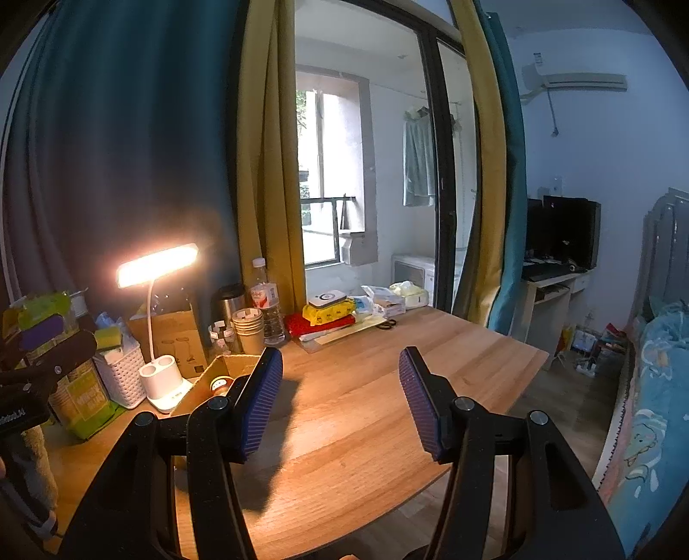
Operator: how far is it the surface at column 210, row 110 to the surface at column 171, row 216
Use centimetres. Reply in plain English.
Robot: Looks like 28.0 centimeters.
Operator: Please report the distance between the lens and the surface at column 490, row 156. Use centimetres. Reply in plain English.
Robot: Looks like 99.9 centimeters.
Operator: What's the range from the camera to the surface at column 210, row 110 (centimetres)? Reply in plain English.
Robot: That's 49.3 centimeters.
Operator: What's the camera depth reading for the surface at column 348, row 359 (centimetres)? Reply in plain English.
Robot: Depth: 59.2 centimeters.
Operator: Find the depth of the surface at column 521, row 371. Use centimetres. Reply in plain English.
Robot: I'd say 45.0 centimeters.
